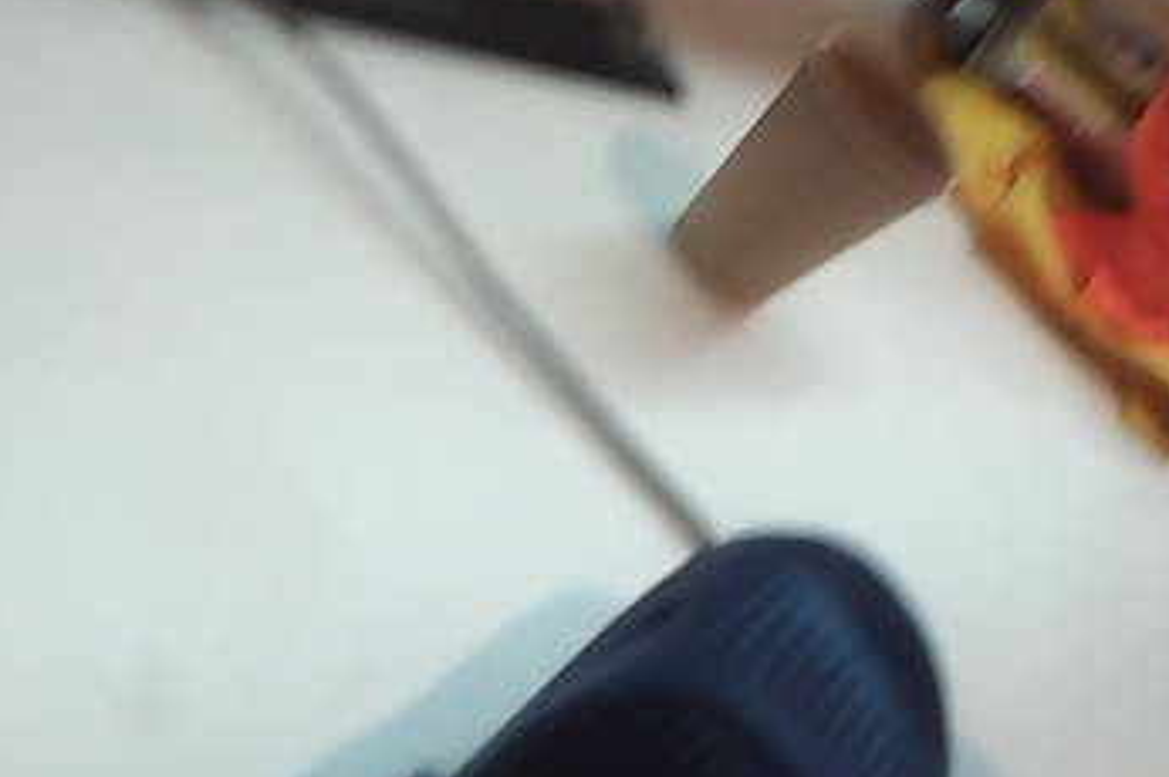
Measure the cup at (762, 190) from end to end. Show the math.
Actual size ≈ 11.5 cm
Edge pixels: (675, 246), (914, 94)
Size in the image = √((914 - 675)² + (246 - 94)²) = 283 px
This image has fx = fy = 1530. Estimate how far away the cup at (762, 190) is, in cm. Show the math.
Distance from the camera = focal length × actual size / size in the image = 1530 × 11.5 / 283 = 62.2 cm
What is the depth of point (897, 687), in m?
0.42
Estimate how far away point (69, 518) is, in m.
0.42
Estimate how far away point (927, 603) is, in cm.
62.5
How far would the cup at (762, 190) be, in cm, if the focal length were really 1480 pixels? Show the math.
Distance from the camera = focal length × actual size / size in the image = 1480 × 11.5 / 283 = 60.1 cm
